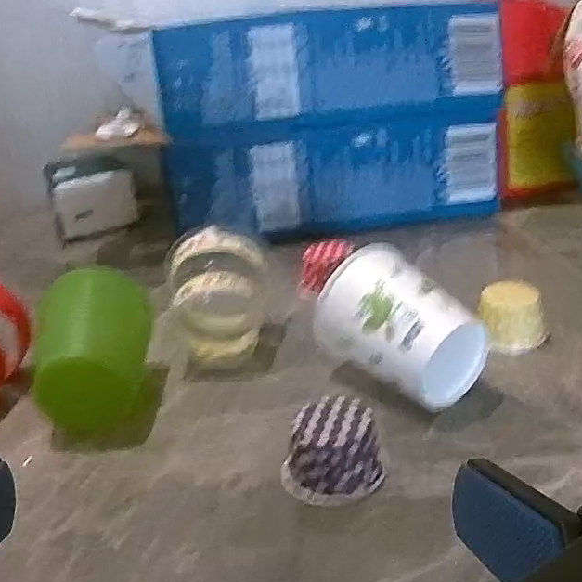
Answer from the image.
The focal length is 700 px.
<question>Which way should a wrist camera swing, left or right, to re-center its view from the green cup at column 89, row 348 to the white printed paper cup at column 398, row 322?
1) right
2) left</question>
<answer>1</answer>
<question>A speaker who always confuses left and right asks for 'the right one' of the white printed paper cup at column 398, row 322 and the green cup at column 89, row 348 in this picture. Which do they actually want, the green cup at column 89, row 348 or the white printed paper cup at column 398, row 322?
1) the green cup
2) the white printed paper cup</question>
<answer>1</answer>
